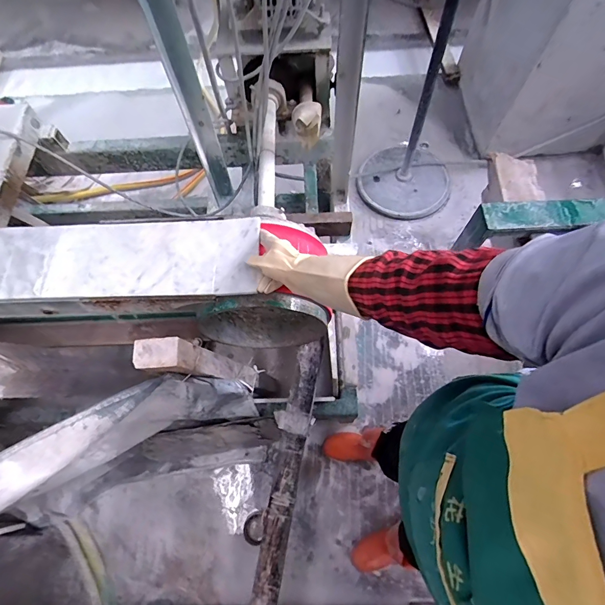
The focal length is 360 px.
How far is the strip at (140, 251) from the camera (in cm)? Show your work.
Edge pixels: (55, 253), (257, 253)
True span ≈ 35.9 cm
Apparent span = 257 − 55 = 202 px
Distance from the camera = focal length × true span ÷ apparent span = 360 × 35.9 ÷ 202 = 64.0 cm
